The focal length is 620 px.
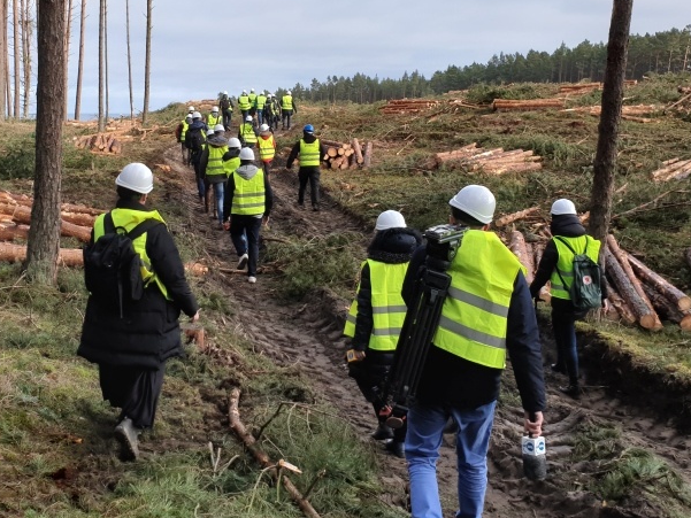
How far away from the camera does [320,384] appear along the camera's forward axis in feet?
23.4

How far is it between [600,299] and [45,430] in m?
5.60

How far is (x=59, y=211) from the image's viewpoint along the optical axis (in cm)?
708

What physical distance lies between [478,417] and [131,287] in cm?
229

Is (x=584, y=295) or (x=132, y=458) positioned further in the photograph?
(x=584, y=295)

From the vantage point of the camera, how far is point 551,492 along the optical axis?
5.38 m

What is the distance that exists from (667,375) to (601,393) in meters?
0.73

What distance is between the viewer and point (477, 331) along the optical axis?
3.72m

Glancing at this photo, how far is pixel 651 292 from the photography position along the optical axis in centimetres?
964

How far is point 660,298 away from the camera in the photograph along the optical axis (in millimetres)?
9430

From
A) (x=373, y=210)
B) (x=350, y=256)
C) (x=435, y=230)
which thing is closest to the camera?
(x=435, y=230)

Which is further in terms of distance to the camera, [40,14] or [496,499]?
[40,14]

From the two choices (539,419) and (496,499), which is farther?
(496,499)

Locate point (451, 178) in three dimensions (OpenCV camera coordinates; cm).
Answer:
(258, -201, 1565)

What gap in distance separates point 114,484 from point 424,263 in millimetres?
2357

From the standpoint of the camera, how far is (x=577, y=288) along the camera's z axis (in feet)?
23.0

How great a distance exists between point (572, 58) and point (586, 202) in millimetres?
72705

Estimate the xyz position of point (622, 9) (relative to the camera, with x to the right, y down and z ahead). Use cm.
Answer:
(354, -322, 823)

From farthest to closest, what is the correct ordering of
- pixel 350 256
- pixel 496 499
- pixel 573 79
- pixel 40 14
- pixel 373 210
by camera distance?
pixel 573 79 > pixel 373 210 > pixel 350 256 > pixel 40 14 > pixel 496 499

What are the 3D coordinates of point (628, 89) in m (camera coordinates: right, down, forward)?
(13.25, -8.09, 30.54)

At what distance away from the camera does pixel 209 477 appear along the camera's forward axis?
13.5ft

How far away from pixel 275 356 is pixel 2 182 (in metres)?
8.05

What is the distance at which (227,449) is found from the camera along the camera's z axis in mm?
4667
